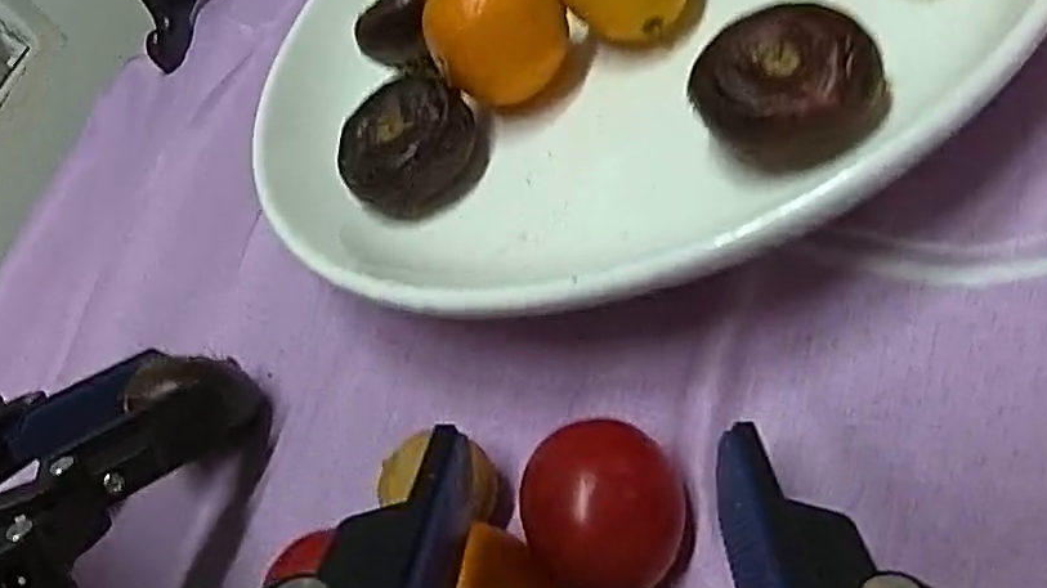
1. If this photo were converted to a disparity image with closer points shown lighter, which would be darker, the red tomato located at (598, 496) or the dark fruit located at (412, 147)?
the dark fruit
2. Between the dark fruit located at (412, 147) and the red tomato located at (598, 496), which would min() with key set to pixel x return, the dark fruit located at (412, 147) or the red tomato located at (598, 496)?
the dark fruit
3. If one person said the red tomato located at (598, 496) is left of the dark fruit located at (412, 147) and another said the dark fruit located at (412, 147) is left of the red tomato located at (598, 496), which claim would be wrong, the second claim or the first claim?
the first claim
